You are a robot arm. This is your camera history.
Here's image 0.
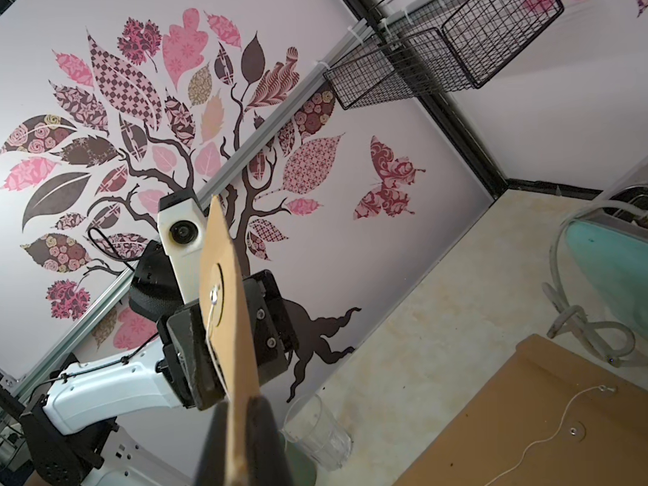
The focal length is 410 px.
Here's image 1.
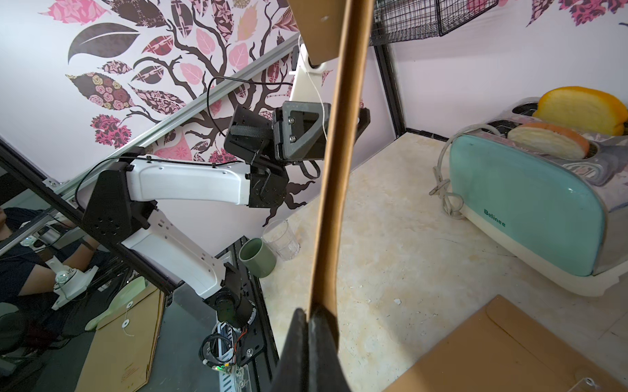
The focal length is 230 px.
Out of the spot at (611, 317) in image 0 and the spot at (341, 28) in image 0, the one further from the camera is the spot at (341, 28) in image 0.
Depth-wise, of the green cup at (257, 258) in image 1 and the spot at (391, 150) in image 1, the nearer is the green cup at (257, 258) in image 1.
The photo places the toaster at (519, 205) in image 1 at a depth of 39 centimetres.
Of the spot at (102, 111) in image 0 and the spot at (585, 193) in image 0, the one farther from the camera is the spot at (585, 193) in image 0.
